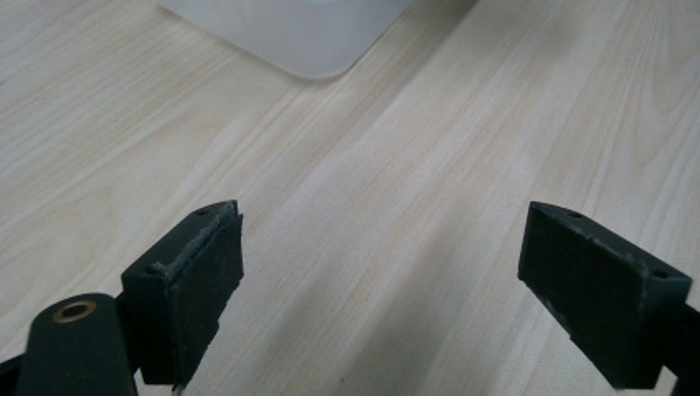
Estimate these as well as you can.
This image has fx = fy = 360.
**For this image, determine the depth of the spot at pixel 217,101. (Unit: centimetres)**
17.3 cm

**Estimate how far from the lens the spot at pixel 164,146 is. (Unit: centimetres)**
16.0 cm

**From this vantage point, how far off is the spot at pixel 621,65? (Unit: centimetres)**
19.1 cm

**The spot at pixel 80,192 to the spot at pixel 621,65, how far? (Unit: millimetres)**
272 mm

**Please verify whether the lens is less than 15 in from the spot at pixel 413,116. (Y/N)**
Y

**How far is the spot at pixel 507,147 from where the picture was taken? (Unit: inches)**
6.4 in

